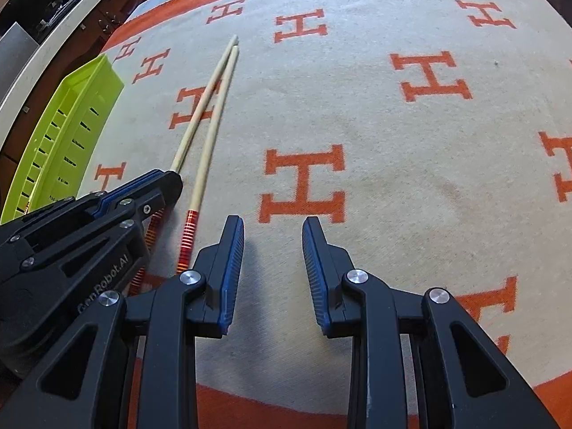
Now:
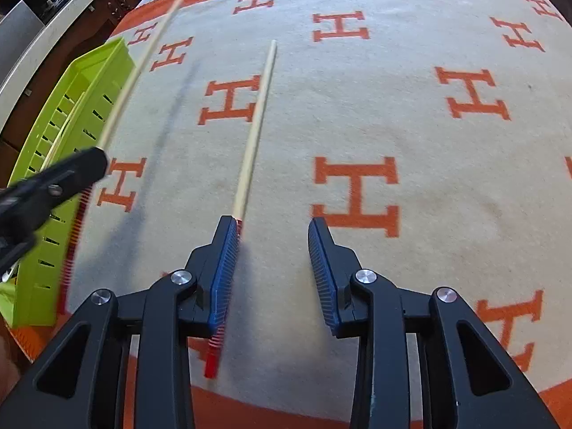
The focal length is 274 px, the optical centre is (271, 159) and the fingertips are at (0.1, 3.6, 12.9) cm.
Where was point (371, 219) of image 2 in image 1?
[316, 205]
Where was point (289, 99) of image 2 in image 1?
[247, 99]
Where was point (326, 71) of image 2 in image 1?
[282, 69]
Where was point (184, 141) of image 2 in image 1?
[156, 145]
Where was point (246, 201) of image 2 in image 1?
[202, 194]
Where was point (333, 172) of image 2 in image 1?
[282, 163]
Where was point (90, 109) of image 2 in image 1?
[77, 121]
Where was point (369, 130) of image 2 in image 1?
[318, 120]
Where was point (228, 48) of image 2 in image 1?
[199, 56]
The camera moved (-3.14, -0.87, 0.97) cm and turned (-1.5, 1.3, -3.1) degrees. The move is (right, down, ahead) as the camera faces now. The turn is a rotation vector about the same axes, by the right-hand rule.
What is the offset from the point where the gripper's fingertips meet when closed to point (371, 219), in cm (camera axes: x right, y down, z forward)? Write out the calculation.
In image 1: (316, 205)
Lens distortion: too large to triangulate
Estimated depth ≈ 12.9 cm
Right of the camera ≈ 5.0 cm
Down from the camera ≈ 3.0 cm
Offset = (right, down, depth) - fingertips = (5.0, 3.0, 12.9) - (0.1, 3.6, 12.9) = (4.9, -0.6, 0.0) cm
Between the fingers? maybe
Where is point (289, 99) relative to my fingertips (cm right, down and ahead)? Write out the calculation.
In image 1: (247, 99)
Lens distortion: small
Without the rotation = (247, 99) rotated by (1.5, -1.3, 3.1) degrees = (244, 90)
Disparity in x = 244 - 289 = -45 px
Pixels from centre = 244 - 271 = -27 px
Depth = (focal length · move right - pixels from centre · move ahead) / disparity = (274 · (-3.14) - (-27) · 0.97) / (-45) = (-860.36 - (-26.19)) / (-45) = -834.17 / (-45) = 18.5 cm
Right of the camera = (x - centre x) · depth / focal length = (289 - 271) · 18.5 / 274 = 1.2 cm
Down from the camera = (y - centre y) · depth / focal length = (99 - 159) · 18.5 / 274 = -4.1 cm
Offset = (right, down, depth) - fingertips = (1.2, -4.1, 18.5) - (0.1, 3.6, 12.9) = (1.1, -7.7, 5.6) cm
Between the fingers? no
